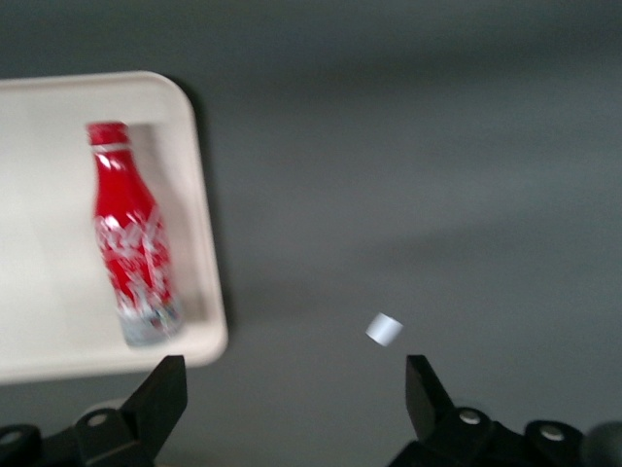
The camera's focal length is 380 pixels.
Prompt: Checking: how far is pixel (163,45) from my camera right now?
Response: 11.8 in

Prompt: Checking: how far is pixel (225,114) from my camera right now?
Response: 12.5 in

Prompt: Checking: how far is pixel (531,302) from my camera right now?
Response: 15.0 in

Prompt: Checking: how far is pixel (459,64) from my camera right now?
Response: 12.5 in

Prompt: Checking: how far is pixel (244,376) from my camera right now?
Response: 15.2 in

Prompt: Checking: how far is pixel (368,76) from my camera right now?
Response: 12.4 in

